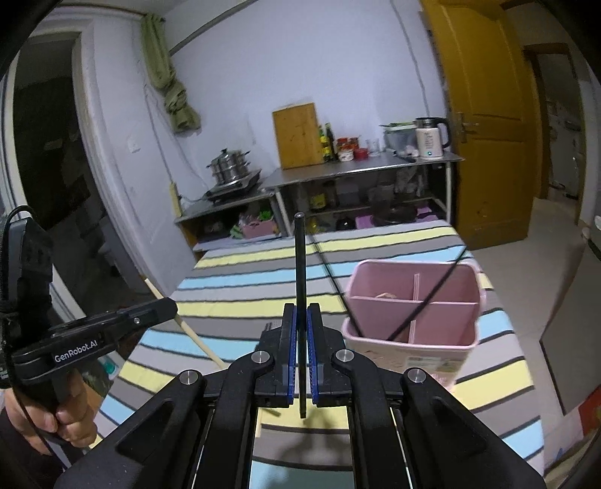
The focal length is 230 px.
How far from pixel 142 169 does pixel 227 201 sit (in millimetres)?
607

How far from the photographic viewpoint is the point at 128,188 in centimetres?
103.2

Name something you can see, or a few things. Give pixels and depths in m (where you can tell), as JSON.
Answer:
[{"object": "kettle", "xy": [428, 139], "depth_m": 0.976}, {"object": "holder", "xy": [375, 352], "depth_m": 0.214}, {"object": "black chopstick", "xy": [299, 260]}]

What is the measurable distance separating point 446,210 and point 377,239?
0.977 metres

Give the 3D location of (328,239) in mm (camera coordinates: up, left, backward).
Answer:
(33, -80, -615)

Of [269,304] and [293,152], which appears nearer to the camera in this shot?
[269,304]

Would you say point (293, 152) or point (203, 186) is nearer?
point (293, 152)

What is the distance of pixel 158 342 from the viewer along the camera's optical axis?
42.1 centimetres

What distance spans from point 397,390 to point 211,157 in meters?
1.900

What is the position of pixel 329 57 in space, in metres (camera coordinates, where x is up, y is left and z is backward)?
(1.314, -0.205, -1.145)

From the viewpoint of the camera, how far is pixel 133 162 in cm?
104.4

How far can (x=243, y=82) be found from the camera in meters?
1.300

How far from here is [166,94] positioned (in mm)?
1222

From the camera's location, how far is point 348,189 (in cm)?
151.0

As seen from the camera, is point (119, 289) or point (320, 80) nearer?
point (320, 80)

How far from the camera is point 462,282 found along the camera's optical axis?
0.221 metres

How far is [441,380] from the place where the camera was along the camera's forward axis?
203mm

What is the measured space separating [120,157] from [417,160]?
5.485 feet
